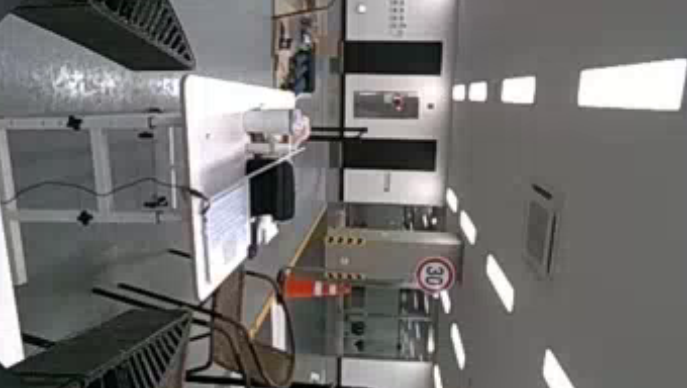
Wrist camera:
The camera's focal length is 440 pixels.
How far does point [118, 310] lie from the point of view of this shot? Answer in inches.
78.6 in

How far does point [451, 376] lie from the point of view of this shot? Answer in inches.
330.5 in

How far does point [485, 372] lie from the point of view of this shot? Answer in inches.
234.0 in

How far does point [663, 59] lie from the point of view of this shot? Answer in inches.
92.7 in

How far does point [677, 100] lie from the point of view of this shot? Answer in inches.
87.6 in

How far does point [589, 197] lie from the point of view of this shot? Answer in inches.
124.4 in

